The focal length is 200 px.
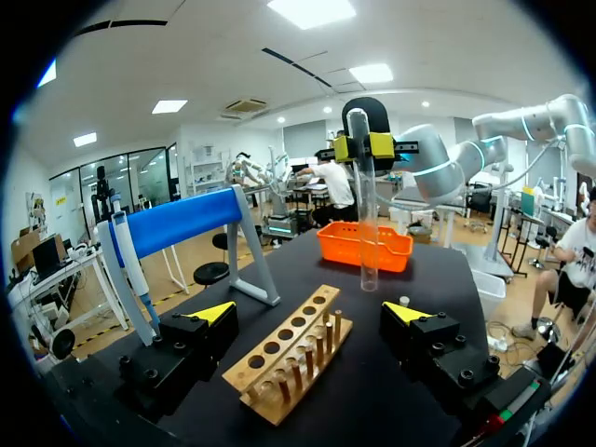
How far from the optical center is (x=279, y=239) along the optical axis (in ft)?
9.661

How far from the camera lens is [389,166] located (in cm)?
25.2

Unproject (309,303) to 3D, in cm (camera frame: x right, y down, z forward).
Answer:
(0.3, 11.5, 31.2)

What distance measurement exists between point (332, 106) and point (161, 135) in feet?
14.966

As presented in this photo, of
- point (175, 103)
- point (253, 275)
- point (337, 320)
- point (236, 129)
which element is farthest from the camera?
point (236, 129)

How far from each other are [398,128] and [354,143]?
209.93 inches

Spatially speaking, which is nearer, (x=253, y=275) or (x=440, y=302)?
(x=440, y=302)

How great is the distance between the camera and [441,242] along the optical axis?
2.341 meters

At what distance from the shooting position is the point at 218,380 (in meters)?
0.234

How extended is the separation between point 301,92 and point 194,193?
3.168 meters

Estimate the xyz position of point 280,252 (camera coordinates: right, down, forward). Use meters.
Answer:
(-0.098, 0.071, 0.707)

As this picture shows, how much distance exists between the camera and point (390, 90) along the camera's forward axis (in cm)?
274.1

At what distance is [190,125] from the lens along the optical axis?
11.965 feet

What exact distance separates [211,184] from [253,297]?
4.640 meters

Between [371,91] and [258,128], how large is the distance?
358.7 cm

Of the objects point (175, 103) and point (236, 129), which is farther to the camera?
point (236, 129)

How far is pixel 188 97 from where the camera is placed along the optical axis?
7.730ft

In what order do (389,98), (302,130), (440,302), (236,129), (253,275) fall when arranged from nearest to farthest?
1. (440,302)
2. (253,275)
3. (389,98)
4. (236,129)
5. (302,130)

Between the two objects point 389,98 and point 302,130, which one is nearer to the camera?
point 389,98

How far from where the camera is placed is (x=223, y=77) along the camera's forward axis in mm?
2061

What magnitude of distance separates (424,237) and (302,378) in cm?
227.9

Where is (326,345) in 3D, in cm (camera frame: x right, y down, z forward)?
(3.1, 19.1, 29.6)

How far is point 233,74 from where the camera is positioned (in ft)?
6.669
